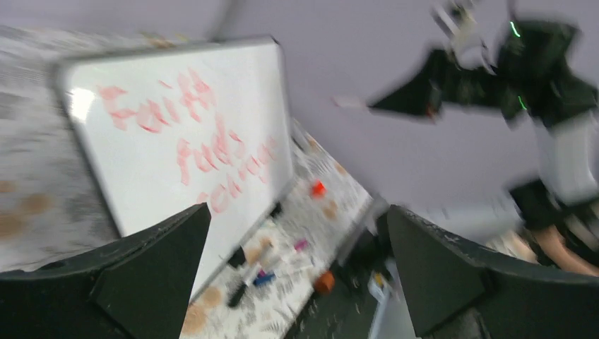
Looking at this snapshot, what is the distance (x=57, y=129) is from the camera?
1.430 ft

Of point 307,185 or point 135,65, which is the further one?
point 307,185

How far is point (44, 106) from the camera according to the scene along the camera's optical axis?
0.447m

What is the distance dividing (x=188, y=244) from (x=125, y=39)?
0.727 m

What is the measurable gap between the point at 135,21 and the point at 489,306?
899mm

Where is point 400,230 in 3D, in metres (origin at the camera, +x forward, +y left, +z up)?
(0.129, -0.042, -0.025)

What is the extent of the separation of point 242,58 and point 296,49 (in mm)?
506

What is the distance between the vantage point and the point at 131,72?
11.05 inches

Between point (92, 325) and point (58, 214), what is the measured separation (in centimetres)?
39.1

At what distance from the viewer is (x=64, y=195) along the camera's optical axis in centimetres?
38.4

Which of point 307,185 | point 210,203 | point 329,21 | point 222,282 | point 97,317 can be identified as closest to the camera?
point 97,317

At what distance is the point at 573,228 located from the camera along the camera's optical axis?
0.542 meters

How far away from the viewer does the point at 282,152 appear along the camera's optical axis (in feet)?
1.998

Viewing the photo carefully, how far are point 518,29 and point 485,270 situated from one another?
409mm

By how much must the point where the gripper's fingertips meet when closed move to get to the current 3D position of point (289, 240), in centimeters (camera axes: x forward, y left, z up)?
(42.7, 2.0, -11.0)

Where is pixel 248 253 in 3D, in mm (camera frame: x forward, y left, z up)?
(500, 87, -132)

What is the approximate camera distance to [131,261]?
0.261ft

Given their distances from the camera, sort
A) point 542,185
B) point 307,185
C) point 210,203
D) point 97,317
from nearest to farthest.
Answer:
point 97,317
point 210,203
point 542,185
point 307,185

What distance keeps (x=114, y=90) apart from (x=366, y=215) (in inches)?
26.32

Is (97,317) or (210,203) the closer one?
(97,317)

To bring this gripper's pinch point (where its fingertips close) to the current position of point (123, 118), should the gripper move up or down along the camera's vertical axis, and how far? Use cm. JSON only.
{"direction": "up", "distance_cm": 6.9}

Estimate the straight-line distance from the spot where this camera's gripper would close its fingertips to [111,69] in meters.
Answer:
0.227

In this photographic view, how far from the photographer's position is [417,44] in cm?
77.9

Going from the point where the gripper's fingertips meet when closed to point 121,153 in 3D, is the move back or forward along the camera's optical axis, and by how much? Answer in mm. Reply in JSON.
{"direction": "forward", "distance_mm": 128}

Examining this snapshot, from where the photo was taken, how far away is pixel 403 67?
80.9 cm

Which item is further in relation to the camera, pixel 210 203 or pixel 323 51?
pixel 323 51

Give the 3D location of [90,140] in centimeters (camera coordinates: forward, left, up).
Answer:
(25.1, 17.6, 2.7)
